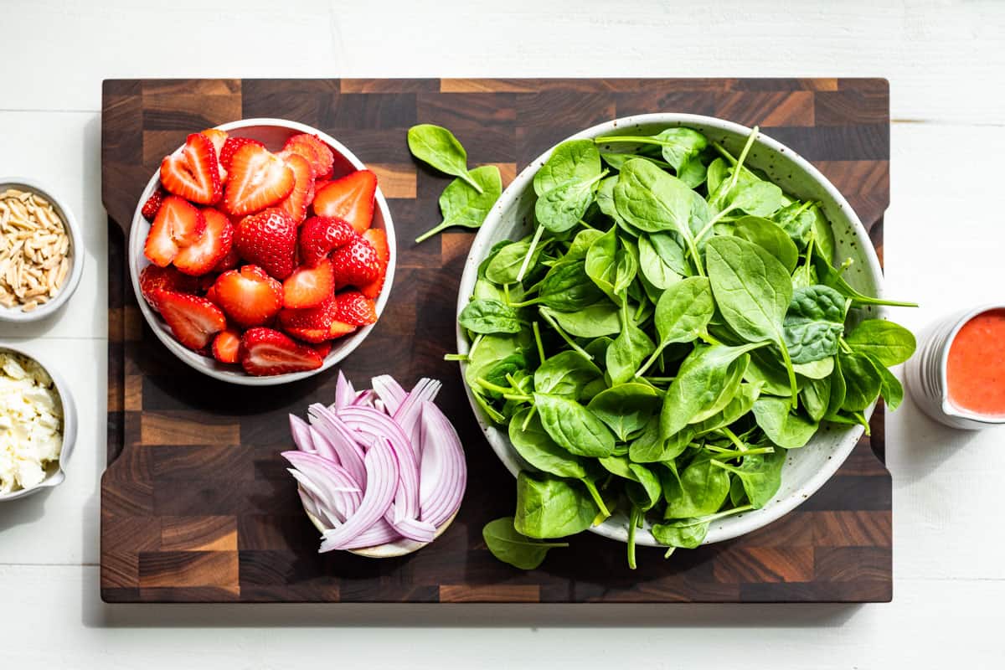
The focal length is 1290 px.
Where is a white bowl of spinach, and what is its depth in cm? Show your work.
Pixel: (669, 335)
Edge pixels: (492, 548), (810, 166)
Size in pixels = sqrt((810 - 492)^2 + (548 - 166)^2) = 497 px
Actual size ≈ 27.6 cm
Distance from the camera = focal length * actual size / size in pixels = 1290 * 27.6 / 497 = 71.6 cm
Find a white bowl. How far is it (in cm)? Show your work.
Pixel: (785, 177)
Edge pixels: (596, 126), (810, 493)
Size in pixels = sqrt((810 - 596)^2 + (493 - 126)^2) = 425 px
Actual size ≈ 24.1 cm
Distance from the camera = focal length * actual size / size in pixels = 1290 * 24.1 / 425 = 73.2 cm
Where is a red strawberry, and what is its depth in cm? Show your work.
Pixel: (275, 353)
Edge pixels: (240, 347), (322, 362)
Size in pixels = sqrt((322 - 240)^2 + (362 - 347)^2) = 83 px
Actual size ≈ 4.9 cm
Distance from the camera = focal length * actual size / size in pixels = 1290 * 4.9 / 83 = 76.2 cm
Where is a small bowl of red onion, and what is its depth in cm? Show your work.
Pixel: (378, 468)
Edge pixels: (341, 373), (397, 554)
Size in pixels = sqrt((397 - 341)^2 + (554 - 373)^2) = 189 px
Actual size ≈ 11.3 cm
Distance from the camera = focal length * actual size / size in pixels = 1290 * 11.3 / 189 = 77.1 cm
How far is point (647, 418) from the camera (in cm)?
71.0
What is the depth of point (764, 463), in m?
0.733
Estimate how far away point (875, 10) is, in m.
0.830
